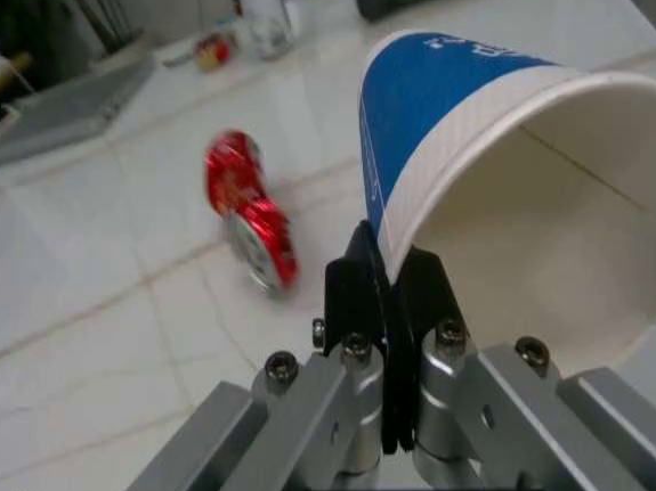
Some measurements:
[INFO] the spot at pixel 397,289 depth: 0.105 m
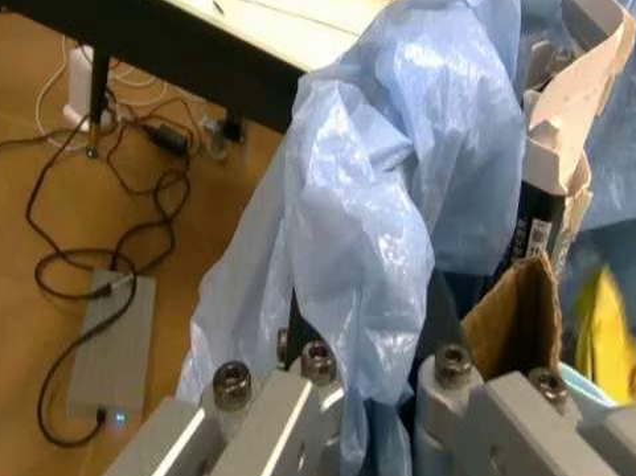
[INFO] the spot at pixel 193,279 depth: 1.096 m
